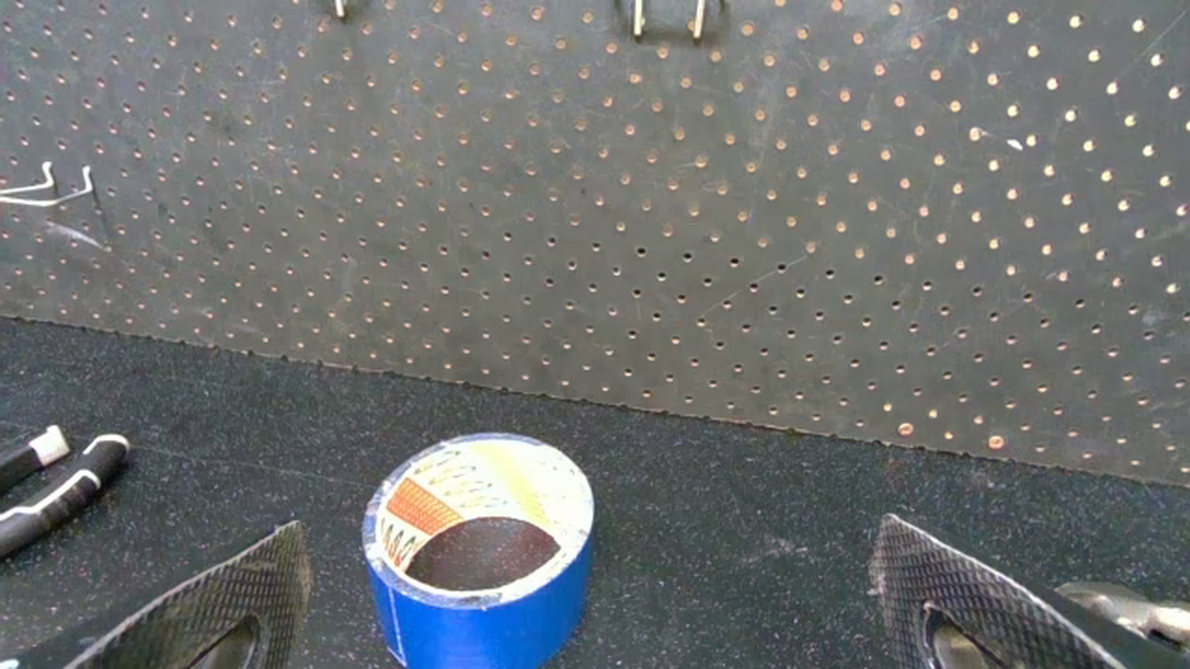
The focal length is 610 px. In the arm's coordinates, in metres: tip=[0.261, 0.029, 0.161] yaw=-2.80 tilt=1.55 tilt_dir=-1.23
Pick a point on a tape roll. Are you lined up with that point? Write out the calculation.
Tape roll: pixel (480, 547)
Spot straight below the gripper: below the image
Offset right in the image: about -0.044 m
Offset up in the image: about 0.127 m
Image right, in the arm's axes = (cos(yaw), sin(yaw)) = (cos(-2.80), sin(-2.80)) = (-0.942, -0.335)
Image up, in the arm's axes = (-sin(yaw), cos(yaw)) = (0.335, -0.942)
Move = offset right * image right + offset up * image up = -0.044 * (-0.942, -0.335) + 0.127 * (0.335, -0.942) = (0.084, -0.105) m
New position = tip + move = (0.261, 0.029) + (0.084, -0.105) = (0.345, -0.076) m
Length of the move = sqrt(0.084^2 + (-0.105)^2) = 0.134 m
Lined up (within 0.02 m)? 0.134 >= 0.02, so no
